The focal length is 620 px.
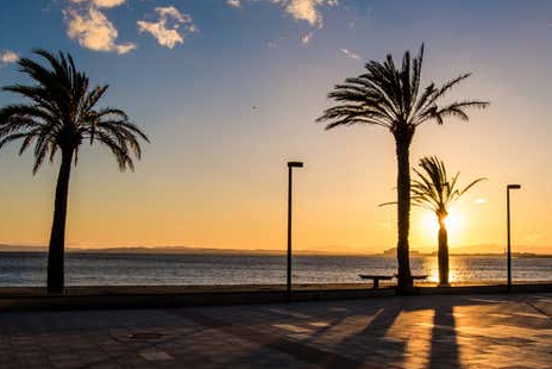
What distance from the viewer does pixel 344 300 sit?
77.5 ft

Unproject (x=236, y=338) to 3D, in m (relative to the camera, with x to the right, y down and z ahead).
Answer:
(-0.81, 3.12, 12.68)

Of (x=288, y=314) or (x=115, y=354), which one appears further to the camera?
(x=288, y=314)

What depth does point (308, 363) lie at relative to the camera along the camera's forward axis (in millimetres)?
9880

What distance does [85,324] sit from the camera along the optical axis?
14.9 metres

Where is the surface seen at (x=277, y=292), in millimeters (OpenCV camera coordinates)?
(66, 3855, 22385)

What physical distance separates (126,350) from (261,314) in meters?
6.95

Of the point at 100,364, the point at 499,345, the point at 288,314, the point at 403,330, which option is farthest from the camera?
the point at 288,314

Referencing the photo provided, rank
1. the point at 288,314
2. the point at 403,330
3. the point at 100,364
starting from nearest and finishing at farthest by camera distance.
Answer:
the point at 100,364
the point at 403,330
the point at 288,314

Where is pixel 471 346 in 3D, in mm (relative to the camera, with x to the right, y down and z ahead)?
(3704, 3074, 11838)

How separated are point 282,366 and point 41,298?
11.0m

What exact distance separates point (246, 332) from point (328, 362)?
12.9 feet

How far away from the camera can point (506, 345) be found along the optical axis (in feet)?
39.3

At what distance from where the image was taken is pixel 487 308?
2022 centimetres

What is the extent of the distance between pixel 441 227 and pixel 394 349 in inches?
1064

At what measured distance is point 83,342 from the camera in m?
11.9

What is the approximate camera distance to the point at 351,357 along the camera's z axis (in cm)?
1045

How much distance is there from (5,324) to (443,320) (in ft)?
35.9

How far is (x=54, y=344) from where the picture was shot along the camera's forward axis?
1156cm

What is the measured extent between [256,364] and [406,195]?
721 inches

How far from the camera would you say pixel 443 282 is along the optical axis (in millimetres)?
34508

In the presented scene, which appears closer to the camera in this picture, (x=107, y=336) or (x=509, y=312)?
(x=107, y=336)
